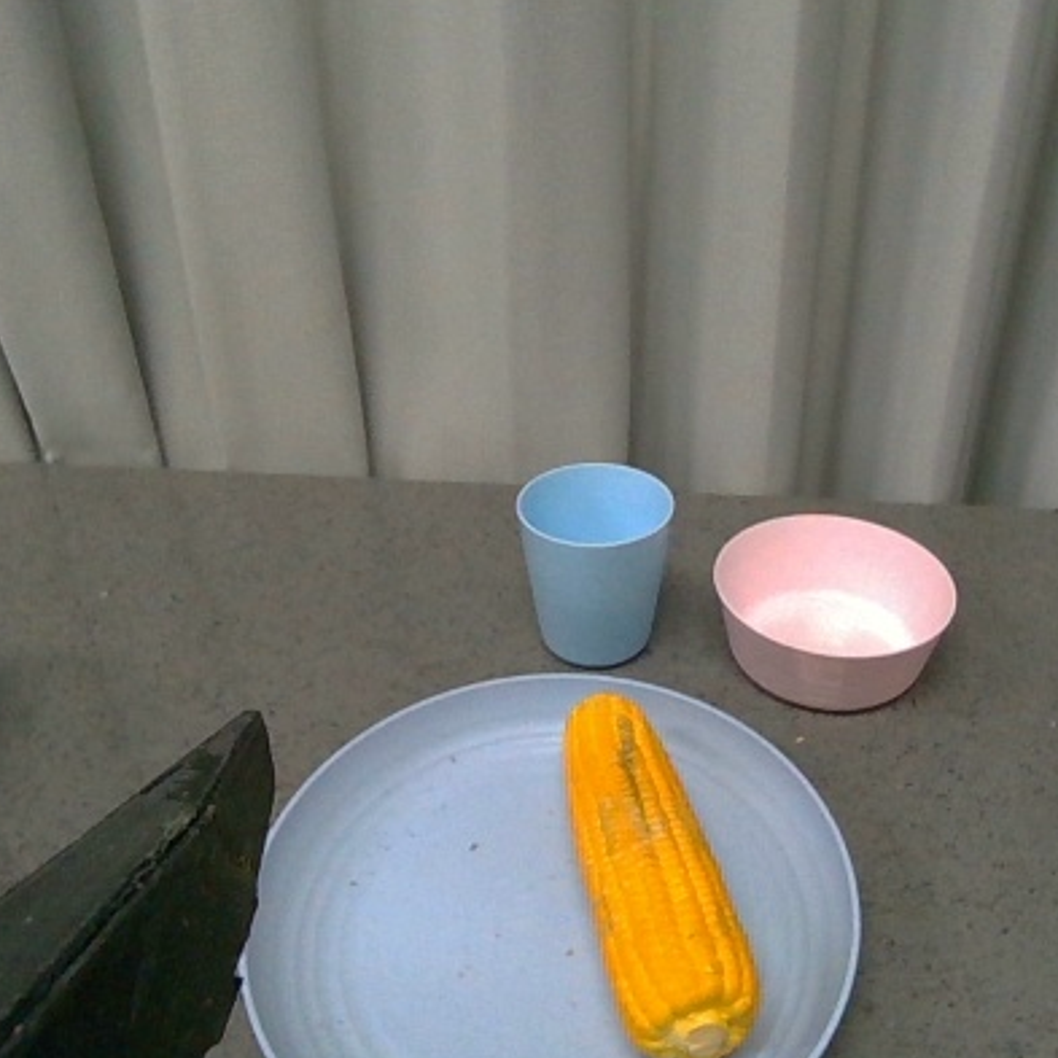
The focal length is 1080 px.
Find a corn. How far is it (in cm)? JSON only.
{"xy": [677, 954], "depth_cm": 34.8}
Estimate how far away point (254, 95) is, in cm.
57.5
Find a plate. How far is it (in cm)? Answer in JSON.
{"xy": [426, 989], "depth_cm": 38.8}
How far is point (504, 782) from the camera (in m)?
0.474
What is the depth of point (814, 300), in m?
0.661
